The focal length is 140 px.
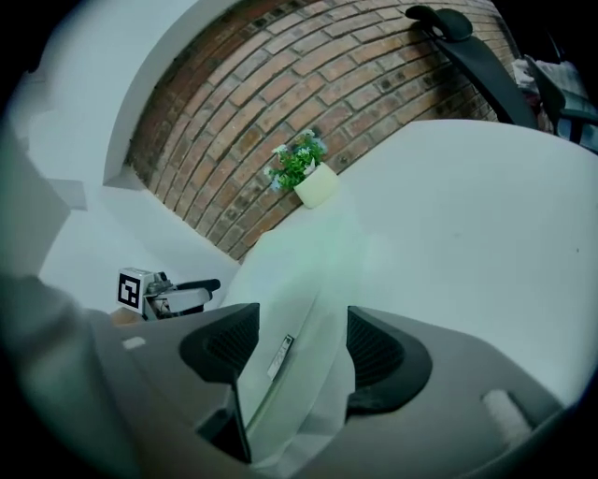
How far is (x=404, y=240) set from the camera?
0.14m

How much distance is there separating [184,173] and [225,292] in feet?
1.56

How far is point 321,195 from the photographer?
364mm

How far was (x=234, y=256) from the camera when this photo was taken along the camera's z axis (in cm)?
60.1

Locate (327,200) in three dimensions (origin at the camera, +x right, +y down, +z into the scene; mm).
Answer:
(67, -94, 358)

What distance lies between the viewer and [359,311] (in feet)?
0.25

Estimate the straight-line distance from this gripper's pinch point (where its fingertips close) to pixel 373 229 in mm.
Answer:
152

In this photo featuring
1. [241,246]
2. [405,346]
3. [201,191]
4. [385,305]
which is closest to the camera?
[405,346]

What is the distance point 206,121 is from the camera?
0.32 meters

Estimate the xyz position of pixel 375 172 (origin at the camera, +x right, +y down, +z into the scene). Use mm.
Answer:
(167, -146, 284)

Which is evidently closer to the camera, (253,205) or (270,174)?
(270,174)

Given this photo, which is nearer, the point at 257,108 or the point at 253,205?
the point at 257,108

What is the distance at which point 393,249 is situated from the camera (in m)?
0.15

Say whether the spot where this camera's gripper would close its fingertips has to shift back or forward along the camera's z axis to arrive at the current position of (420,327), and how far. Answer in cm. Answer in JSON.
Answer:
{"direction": "back", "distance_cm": 6.0}

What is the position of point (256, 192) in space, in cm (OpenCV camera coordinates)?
(-15.2, -15.0, 45.2)

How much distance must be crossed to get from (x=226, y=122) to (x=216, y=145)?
0.261ft

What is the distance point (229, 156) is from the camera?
384mm

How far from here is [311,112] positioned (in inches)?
12.91

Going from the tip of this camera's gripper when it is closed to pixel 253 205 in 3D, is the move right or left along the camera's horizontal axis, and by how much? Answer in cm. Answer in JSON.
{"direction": "left", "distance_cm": 16.2}

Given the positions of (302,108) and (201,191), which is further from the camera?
(201,191)

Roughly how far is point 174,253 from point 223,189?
0.984 ft

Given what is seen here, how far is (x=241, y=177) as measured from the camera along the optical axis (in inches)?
16.62

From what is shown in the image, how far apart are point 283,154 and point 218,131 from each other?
250 millimetres

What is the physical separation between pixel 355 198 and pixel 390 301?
0.696ft

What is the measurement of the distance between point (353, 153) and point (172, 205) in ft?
2.33

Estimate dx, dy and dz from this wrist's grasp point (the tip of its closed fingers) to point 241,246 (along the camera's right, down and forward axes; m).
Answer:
(-0.249, -0.012, 0.465)

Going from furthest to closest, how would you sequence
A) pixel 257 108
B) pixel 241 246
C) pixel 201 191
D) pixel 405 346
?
pixel 241 246 > pixel 201 191 > pixel 257 108 > pixel 405 346
